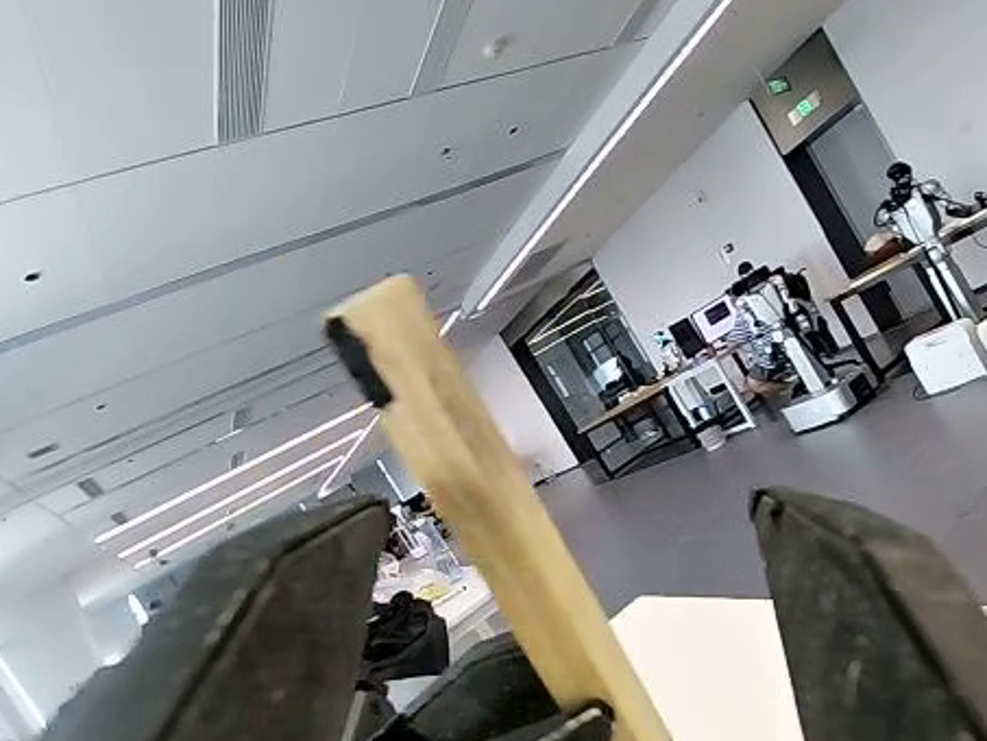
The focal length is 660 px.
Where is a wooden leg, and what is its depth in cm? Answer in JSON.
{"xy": [384, 332], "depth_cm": 10.7}
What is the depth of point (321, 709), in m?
0.076
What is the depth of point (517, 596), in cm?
12.4
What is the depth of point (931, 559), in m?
0.070
